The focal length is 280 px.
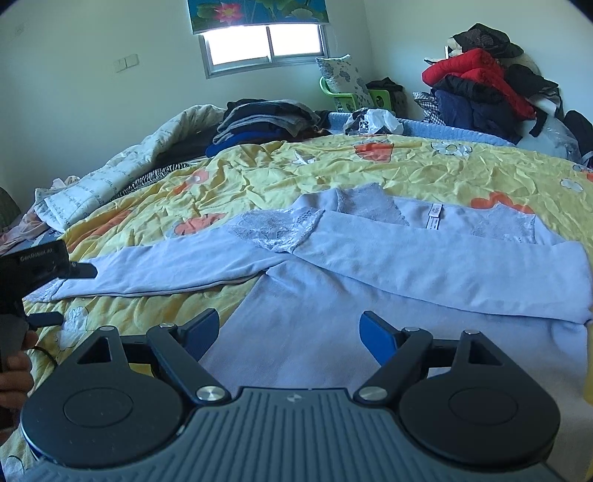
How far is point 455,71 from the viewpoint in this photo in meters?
1.09

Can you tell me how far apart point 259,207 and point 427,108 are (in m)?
1.41

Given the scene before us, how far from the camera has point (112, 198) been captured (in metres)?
0.75

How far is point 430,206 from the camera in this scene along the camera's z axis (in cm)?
31.5

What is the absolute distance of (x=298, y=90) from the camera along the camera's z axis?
6.785 ft

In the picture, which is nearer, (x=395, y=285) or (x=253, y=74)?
(x=395, y=285)

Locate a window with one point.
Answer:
[259,41]

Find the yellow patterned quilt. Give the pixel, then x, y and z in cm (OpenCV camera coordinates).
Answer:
[259,178], at (-5.8, -12.3, 48.0)

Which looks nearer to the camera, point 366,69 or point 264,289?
point 264,289

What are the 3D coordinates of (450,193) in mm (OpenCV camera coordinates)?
(220, -76, 334)

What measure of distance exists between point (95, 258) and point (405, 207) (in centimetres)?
45.3

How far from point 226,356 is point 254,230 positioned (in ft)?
0.55

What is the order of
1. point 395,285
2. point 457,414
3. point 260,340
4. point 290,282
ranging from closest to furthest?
point 457,414 < point 260,340 < point 395,285 < point 290,282

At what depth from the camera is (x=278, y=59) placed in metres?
1.90

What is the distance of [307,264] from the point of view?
0.26 metres

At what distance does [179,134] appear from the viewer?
3.154 ft

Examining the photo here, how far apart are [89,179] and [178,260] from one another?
0.94 metres

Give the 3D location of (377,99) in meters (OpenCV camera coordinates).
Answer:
(0.713, -1.246, 2.009)

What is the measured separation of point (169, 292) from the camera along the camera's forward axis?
0.26 m
